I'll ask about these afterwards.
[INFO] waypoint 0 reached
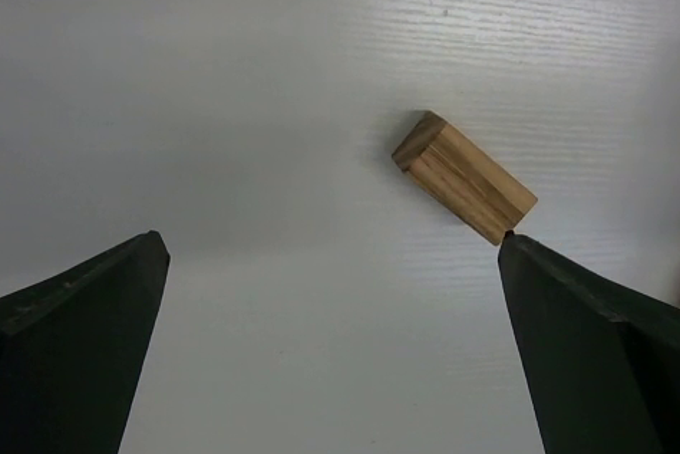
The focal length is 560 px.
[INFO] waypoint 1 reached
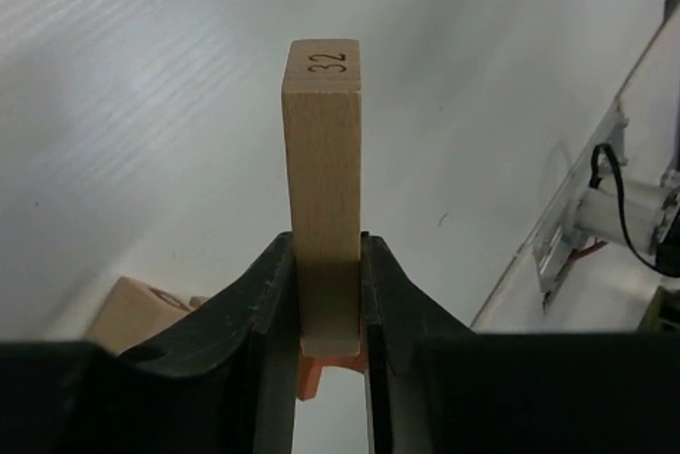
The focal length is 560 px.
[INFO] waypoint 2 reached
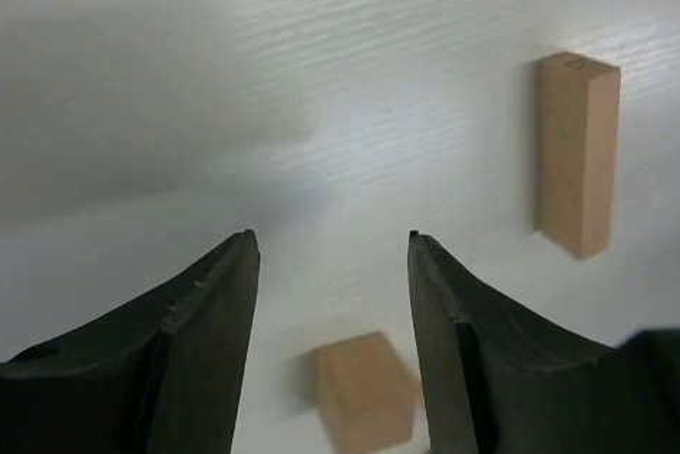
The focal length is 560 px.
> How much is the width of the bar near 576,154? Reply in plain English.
roughly 29 mm
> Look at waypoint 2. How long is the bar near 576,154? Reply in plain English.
Around 77 mm, longest side.
